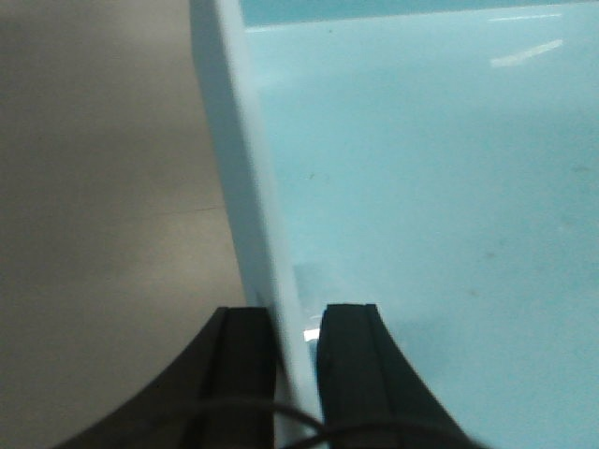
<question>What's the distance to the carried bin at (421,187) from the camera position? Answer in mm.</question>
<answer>195 millimeters.</answer>
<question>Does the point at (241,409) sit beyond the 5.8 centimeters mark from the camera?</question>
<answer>Yes.</answer>
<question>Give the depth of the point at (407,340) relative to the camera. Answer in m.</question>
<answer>0.172 meters.</answer>
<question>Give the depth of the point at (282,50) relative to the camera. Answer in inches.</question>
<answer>7.8 inches.</answer>
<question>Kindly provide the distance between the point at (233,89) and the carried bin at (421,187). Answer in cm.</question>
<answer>11.0 centimeters.</answer>
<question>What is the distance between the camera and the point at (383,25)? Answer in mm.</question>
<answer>210 millimeters.</answer>
